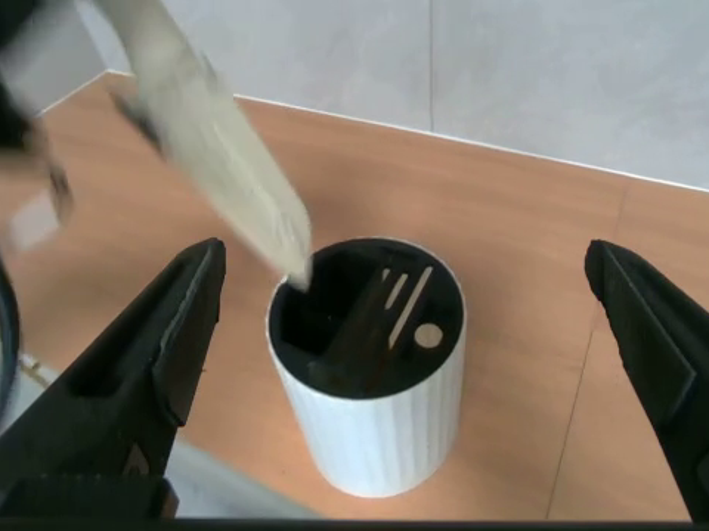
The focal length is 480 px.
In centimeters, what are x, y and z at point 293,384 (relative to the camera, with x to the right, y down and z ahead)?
(-4.2, 8.3, 34.2)

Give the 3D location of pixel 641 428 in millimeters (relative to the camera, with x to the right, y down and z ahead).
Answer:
(280, 159, 458)

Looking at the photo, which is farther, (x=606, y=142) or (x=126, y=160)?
(x=126, y=160)

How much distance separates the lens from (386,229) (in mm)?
678

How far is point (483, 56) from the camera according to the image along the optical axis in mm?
673

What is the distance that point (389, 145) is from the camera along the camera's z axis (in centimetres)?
81.6

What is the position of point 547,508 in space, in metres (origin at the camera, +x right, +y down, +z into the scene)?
(0.173, 0.218, 0.425)

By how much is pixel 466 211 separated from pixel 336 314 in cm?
36.0

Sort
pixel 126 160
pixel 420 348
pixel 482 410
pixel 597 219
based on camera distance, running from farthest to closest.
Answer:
pixel 126 160
pixel 597 219
pixel 482 410
pixel 420 348

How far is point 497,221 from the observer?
0.66 m

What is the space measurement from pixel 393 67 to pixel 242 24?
28.0 centimetres

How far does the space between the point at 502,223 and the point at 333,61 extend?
1.289ft

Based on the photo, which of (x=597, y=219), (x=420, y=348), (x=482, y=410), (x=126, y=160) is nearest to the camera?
(x=420, y=348)

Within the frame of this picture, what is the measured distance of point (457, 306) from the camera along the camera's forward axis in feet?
1.20

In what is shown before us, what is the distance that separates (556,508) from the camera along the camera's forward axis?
419 millimetres

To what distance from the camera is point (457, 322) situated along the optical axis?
358 mm

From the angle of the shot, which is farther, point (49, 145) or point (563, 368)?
point (49, 145)

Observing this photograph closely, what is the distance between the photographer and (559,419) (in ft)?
1.55

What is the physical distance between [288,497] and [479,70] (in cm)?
60.6

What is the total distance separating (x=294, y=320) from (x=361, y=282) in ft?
0.20

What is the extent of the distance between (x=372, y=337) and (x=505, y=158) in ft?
1.70

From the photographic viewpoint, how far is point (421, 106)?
0.78 meters
